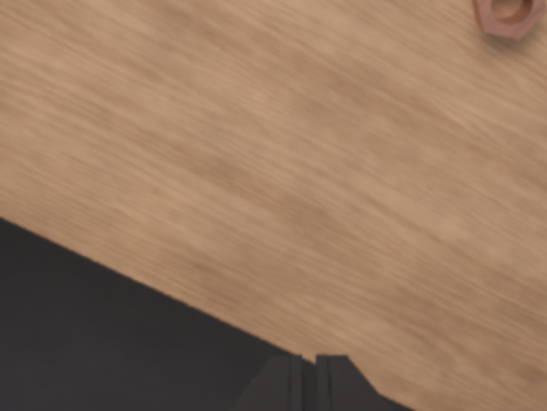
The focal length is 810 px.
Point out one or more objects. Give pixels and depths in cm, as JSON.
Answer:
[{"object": "nut", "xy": [527, 10], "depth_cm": 40.1}]

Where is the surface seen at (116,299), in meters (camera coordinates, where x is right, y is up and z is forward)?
(-0.150, -0.090, 0.777)

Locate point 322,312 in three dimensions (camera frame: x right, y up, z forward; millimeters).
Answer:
(30, -65, 490)

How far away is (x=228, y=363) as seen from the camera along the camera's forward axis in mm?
782

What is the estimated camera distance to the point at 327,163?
1.474 ft

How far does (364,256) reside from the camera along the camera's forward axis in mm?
473

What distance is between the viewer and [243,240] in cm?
47.0

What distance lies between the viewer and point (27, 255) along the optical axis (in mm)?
765

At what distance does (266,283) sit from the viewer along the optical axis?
1.579ft

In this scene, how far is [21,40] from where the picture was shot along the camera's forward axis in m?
0.424

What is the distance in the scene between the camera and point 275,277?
480 mm
